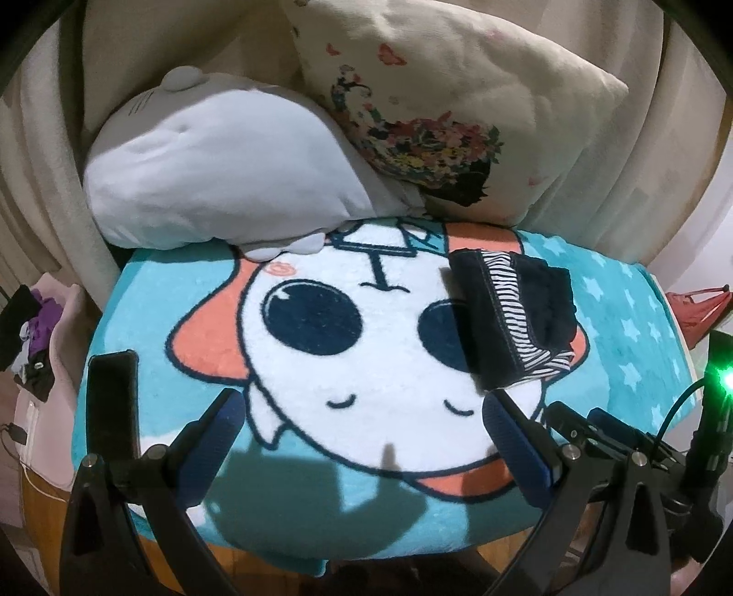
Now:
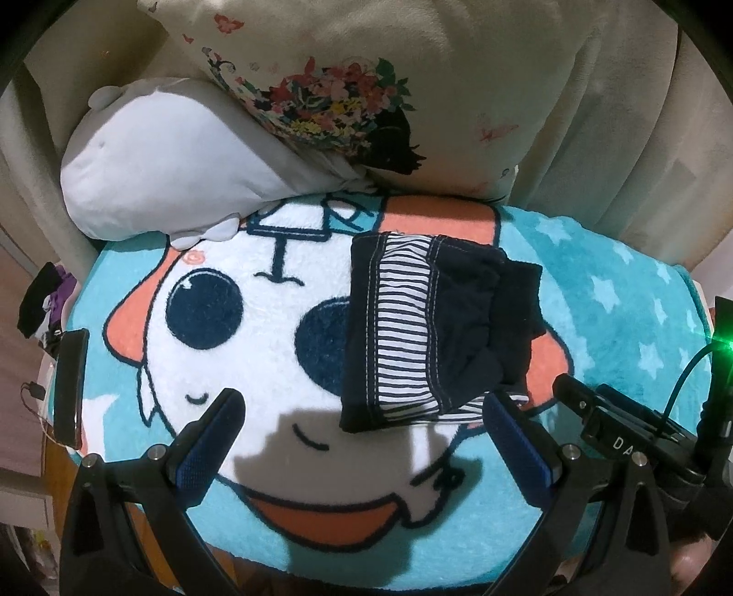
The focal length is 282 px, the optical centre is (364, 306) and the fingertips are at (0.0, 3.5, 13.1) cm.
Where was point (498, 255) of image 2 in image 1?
[545, 264]
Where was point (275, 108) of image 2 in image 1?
[390, 139]
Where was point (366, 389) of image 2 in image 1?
[510, 351]
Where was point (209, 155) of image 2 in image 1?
[322, 165]
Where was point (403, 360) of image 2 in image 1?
[518, 332]
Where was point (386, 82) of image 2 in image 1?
[490, 142]
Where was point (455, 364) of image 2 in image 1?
[541, 332]
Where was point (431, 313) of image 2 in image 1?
[522, 301]
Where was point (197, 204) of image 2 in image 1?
[302, 213]
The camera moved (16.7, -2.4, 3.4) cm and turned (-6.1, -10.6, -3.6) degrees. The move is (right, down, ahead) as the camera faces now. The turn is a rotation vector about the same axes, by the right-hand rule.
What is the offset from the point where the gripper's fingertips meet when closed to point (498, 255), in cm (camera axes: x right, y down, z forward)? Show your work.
Match in image 1: (545, 264)
Lens distortion: too large to triangulate
Depth: about 20.4 cm
Right of the camera: about 10.7 cm
Down from the camera: about -4.1 cm
Offset = (right, down, depth) - fingertips = (10.7, -4.1, 20.4) - (0.0, 3.5, 13.1) = (10.7, -7.6, 7.3) cm
Between the fingers? no
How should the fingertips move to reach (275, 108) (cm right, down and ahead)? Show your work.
Match in image 1: (390, 139)
Lens distortion: too large to triangulate
Depth: about 20.0 cm
Right of the camera: about -8.0 cm
Down from the camera: about -17.9 cm
Offset = (right, down, depth) - fingertips = (-8.0, -17.9, 20.0) - (0.0, 3.5, 13.1) = (-8.0, -21.4, 6.9) cm
Between the fingers? no
